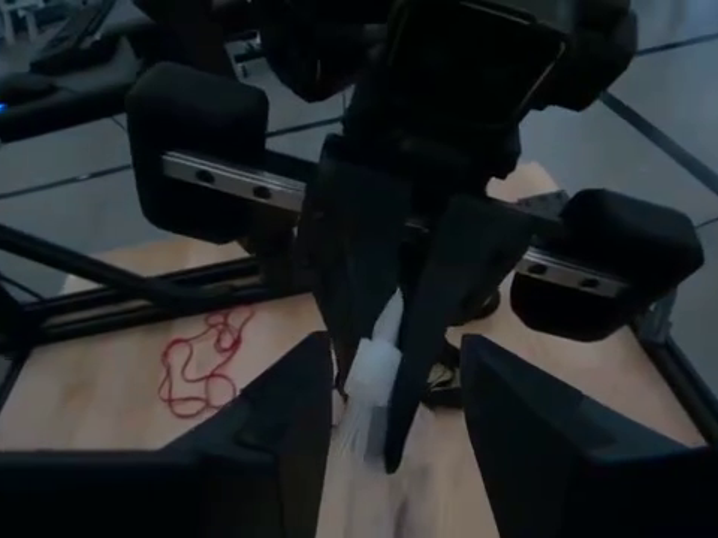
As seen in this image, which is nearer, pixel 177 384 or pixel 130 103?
pixel 130 103

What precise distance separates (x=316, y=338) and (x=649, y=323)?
1.571 feet

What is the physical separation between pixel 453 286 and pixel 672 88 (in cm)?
271.7

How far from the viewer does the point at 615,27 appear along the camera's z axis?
0.145m

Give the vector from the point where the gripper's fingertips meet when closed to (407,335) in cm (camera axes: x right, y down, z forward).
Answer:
(0.6, -0.1, 2.5)

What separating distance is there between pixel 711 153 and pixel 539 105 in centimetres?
218.9

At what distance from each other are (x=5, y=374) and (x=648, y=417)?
0.751 meters

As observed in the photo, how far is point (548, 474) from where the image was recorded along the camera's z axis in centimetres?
6.7

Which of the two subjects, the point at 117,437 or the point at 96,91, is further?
the point at 96,91

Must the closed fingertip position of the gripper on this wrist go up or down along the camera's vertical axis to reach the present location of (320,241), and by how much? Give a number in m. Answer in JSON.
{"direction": "up", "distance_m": 0.028}

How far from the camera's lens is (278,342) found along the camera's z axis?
22.49 inches

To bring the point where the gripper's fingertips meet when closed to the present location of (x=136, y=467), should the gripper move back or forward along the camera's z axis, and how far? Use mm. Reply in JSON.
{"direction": "back", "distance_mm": 74}

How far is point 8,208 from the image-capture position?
254.4 cm

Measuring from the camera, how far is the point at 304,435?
3.05 inches

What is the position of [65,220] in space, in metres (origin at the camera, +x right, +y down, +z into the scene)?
(-1.453, -0.240, 2.338)

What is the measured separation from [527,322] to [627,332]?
1.206ft

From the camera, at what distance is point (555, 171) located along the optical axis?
6.563 feet

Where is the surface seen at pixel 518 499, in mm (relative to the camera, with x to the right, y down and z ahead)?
(25, 36, 76)

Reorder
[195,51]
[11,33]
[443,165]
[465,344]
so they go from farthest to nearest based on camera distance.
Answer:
[11,33]
[195,51]
[443,165]
[465,344]

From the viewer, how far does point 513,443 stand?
0.077 meters

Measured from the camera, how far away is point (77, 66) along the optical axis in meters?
0.886

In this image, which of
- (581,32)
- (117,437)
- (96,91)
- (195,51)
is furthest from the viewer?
(96,91)

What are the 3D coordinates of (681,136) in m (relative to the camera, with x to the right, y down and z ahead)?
(1.308, -0.537, 1.998)

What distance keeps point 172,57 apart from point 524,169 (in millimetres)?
600

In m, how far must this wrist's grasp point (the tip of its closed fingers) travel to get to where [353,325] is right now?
0.031

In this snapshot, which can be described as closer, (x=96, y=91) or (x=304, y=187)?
(x=304, y=187)

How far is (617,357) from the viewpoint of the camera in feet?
1.581
